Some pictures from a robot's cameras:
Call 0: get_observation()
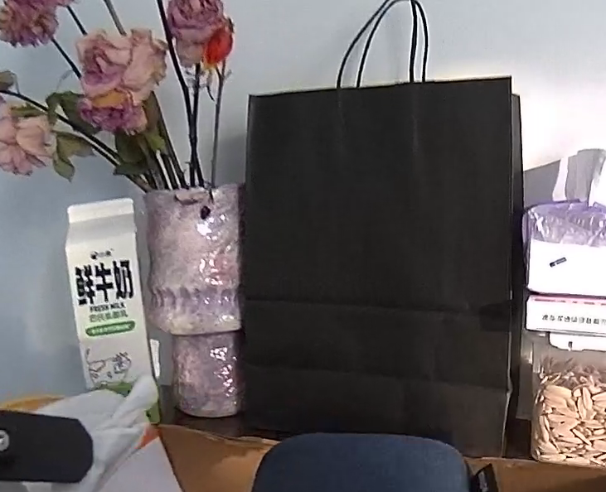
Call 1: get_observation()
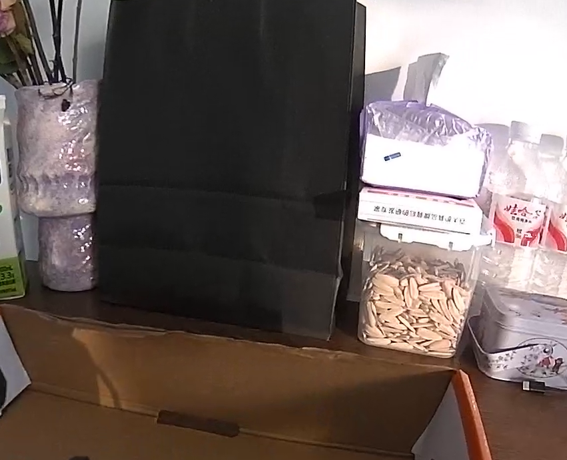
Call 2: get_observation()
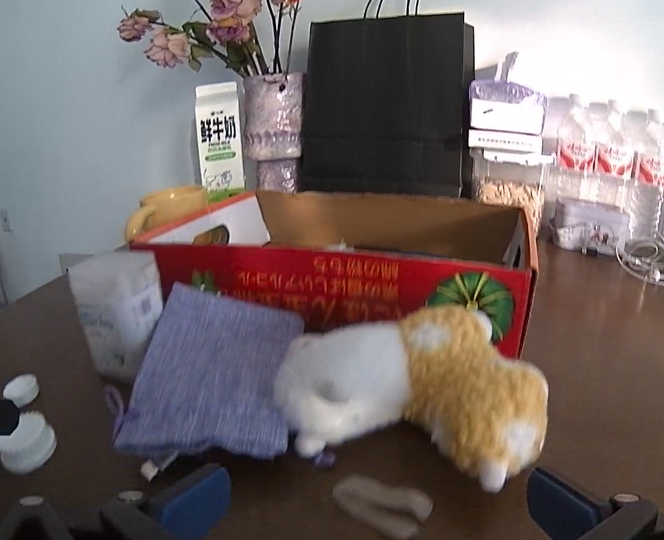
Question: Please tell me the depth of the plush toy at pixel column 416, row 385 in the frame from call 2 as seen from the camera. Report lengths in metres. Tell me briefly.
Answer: 0.207 meters from the camera.

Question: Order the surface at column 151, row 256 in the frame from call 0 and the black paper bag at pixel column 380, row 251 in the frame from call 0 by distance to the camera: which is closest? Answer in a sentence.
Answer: It looks like the black paper bag at pixel column 380, row 251 in the frame from call 0 is nearer.

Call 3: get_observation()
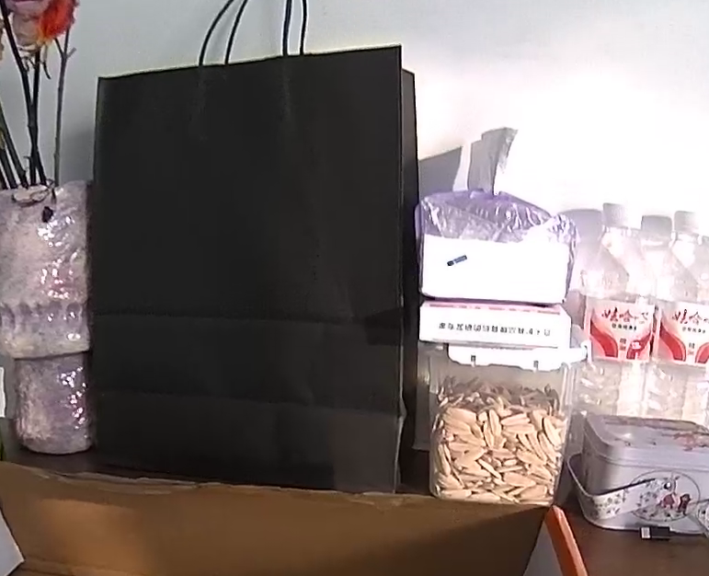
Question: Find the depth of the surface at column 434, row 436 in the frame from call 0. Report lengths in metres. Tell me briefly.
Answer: Depth: 0.519 meters.

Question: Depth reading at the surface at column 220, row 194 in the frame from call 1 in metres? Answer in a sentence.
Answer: The depth is 0.462 meters.

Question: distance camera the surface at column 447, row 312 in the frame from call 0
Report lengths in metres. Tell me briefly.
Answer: 0.511 meters from the camera.

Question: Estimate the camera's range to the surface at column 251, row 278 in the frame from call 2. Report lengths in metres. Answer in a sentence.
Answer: The surface at column 251, row 278 in the frame from call 2 sits about 0.340 meters away.

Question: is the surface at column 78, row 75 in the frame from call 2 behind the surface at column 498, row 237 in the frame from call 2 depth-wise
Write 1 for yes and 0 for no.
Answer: 1

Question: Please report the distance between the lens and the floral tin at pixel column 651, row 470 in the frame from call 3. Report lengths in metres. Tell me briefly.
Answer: 0.435 meters or so.

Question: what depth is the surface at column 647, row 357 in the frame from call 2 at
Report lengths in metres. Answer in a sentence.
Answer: Its depth is about 0.297 meters.

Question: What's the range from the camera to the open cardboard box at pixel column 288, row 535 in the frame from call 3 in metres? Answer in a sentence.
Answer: The camera is 0.334 meters from the open cardboard box at pixel column 288, row 535 in the frame from call 3.

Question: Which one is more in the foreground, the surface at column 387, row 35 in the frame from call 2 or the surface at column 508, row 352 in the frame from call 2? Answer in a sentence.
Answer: The closer one is the surface at column 508, row 352 in the frame from call 2.

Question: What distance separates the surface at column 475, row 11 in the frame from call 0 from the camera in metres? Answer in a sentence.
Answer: The depth is 0.582 meters.

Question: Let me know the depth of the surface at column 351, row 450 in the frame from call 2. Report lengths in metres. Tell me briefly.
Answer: Somewhere near 0.223 meters.

